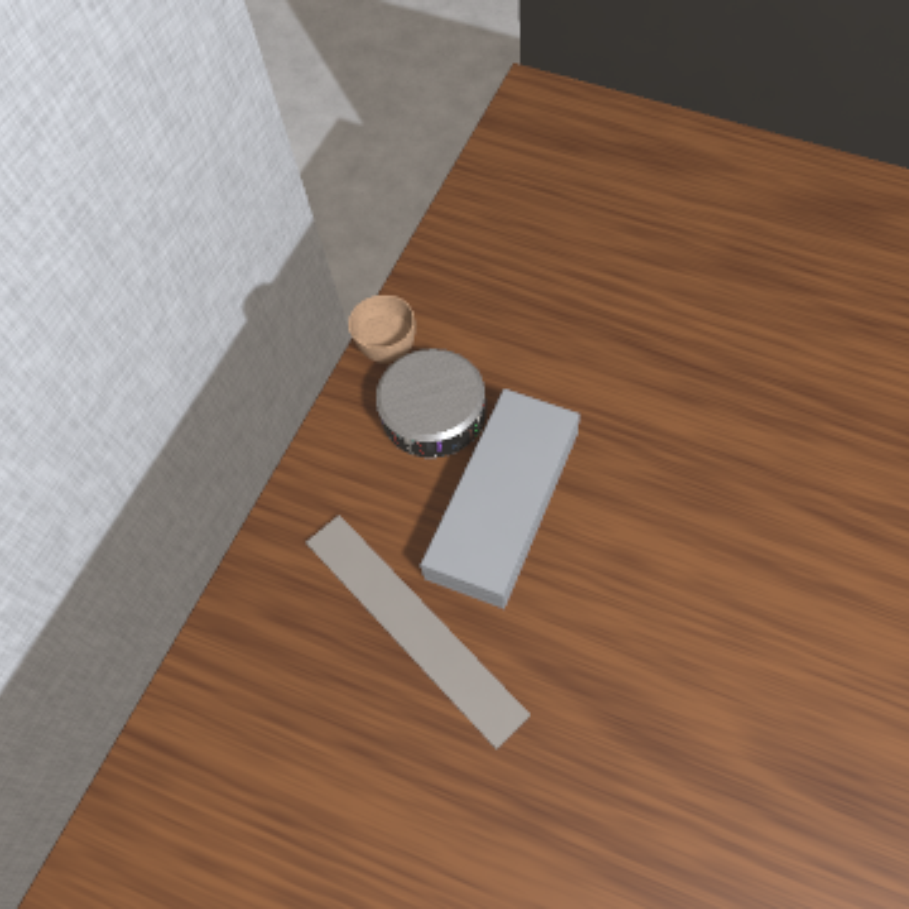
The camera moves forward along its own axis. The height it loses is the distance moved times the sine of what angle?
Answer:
62 degrees
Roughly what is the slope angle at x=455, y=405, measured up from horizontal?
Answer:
1 degree
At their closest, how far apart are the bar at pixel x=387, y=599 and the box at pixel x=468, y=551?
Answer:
0.013 metres
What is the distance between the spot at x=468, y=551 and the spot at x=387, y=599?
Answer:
0.070 metres
